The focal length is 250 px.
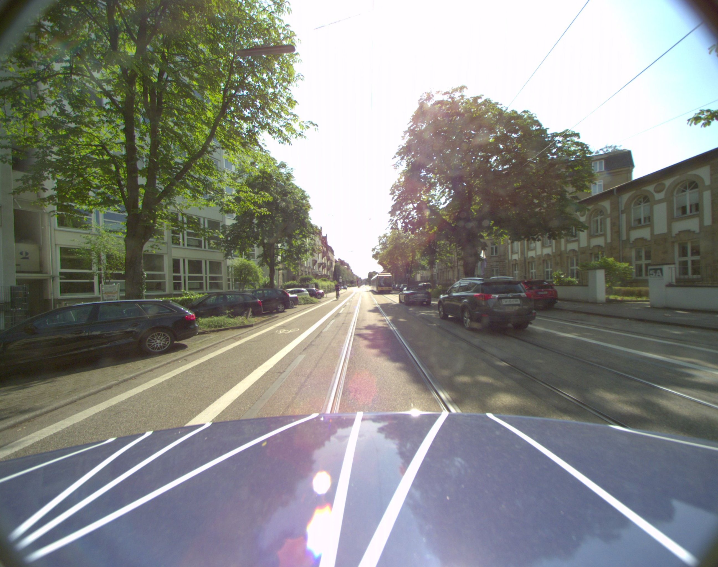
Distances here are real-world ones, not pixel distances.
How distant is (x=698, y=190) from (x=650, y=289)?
871 cm

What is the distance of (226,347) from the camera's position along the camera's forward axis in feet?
24.8

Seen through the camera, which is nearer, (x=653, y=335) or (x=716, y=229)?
(x=653, y=335)

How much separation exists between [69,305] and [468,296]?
1878 centimetres

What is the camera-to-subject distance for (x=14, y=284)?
993 cm

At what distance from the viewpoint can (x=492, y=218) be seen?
17366mm

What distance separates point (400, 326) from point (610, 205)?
21.3 m

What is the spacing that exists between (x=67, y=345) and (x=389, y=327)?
8470 mm

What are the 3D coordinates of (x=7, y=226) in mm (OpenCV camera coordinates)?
(-13763, -2314, 9840)

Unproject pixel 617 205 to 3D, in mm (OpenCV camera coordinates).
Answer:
(18977, -5974, 18596)

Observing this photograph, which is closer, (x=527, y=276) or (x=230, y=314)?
(x=230, y=314)

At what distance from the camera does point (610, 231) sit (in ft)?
63.2

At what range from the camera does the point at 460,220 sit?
19.3 m

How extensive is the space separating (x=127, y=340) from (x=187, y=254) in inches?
704

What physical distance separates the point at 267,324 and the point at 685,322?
15652 millimetres

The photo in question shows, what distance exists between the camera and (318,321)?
1223cm

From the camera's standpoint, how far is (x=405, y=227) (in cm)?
2381

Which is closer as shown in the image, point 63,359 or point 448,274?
point 63,359

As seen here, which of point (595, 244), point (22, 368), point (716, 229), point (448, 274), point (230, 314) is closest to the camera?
point (22, 368)

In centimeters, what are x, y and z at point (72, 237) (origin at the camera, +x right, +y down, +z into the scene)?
(-1598, -270, 1399)

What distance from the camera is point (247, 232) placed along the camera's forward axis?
843 inches

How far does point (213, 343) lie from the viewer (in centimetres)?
799

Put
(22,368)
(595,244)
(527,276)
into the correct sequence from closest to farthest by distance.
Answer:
(22,368)
(595,244)
(527,276)
